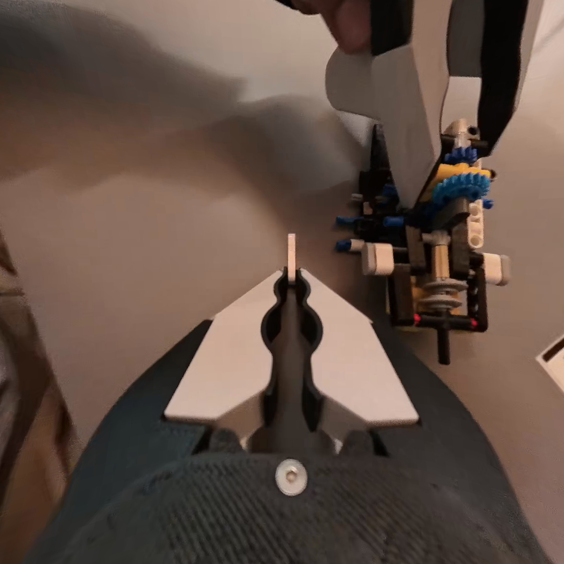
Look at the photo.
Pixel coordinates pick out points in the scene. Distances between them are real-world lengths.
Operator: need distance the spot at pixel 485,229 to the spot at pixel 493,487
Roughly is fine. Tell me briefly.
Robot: Roughly 17 cm.
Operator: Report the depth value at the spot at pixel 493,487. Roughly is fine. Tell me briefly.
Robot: About 5 cm.
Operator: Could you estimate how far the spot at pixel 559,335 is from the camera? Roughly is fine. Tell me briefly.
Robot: Close to 15 cm.
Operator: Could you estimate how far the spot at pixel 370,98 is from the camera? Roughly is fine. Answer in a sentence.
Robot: I'd say 12 cm.
